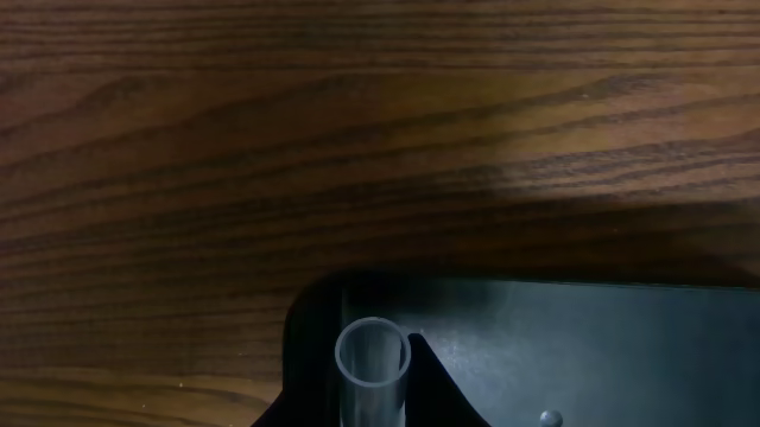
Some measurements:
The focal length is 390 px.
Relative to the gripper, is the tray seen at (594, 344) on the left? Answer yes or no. no
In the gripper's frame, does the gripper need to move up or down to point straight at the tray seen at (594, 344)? down
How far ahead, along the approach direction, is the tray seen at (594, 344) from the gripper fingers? 4.1 centimeters
